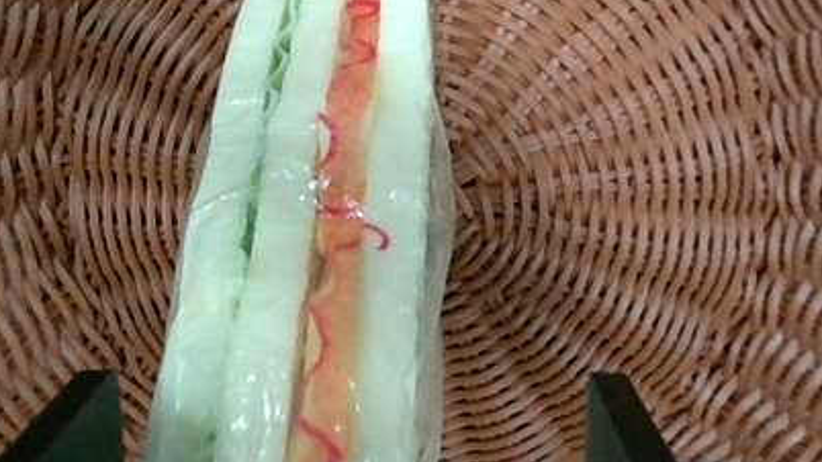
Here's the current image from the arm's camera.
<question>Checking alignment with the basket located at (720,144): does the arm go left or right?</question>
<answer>Right</answer>
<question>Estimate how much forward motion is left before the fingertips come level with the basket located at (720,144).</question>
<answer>7.4 cm</answer>
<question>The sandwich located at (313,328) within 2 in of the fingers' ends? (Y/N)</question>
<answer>Y</answer>
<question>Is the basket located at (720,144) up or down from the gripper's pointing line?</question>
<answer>Up</answer>
